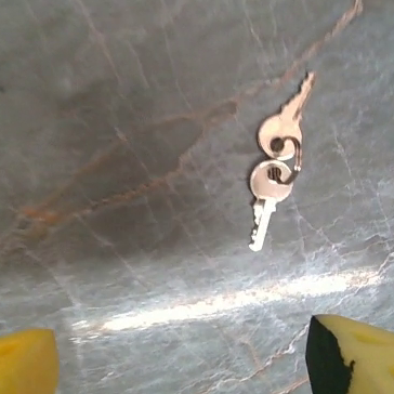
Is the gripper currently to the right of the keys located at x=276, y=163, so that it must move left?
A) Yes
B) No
B)
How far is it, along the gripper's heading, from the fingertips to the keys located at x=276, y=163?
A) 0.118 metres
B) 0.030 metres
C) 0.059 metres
C)
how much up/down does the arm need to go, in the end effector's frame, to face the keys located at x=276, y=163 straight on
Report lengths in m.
0.016 metres up
